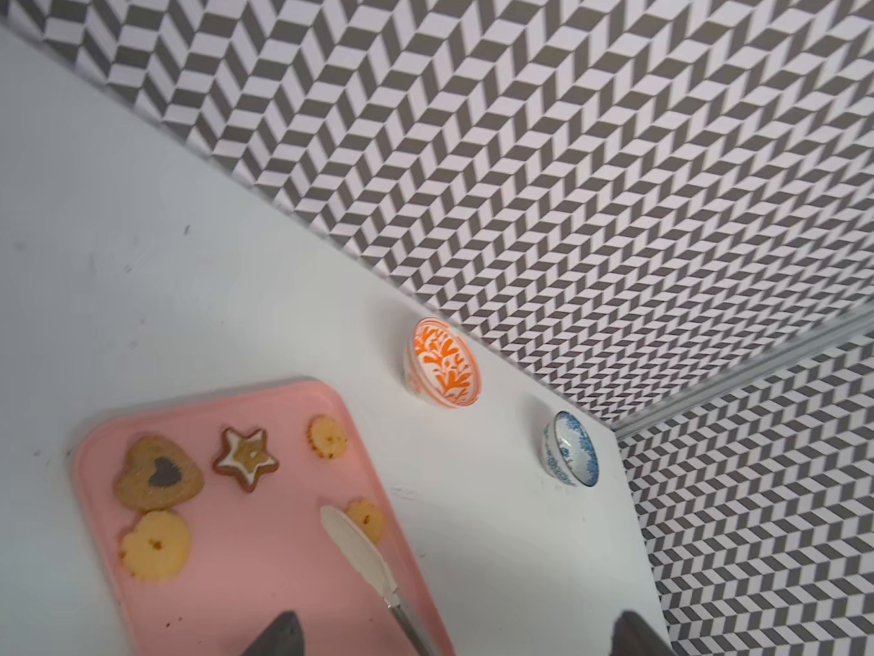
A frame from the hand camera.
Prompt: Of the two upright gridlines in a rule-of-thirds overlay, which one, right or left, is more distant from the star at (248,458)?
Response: Right

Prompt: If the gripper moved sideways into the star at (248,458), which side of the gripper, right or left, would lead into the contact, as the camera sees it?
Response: Left

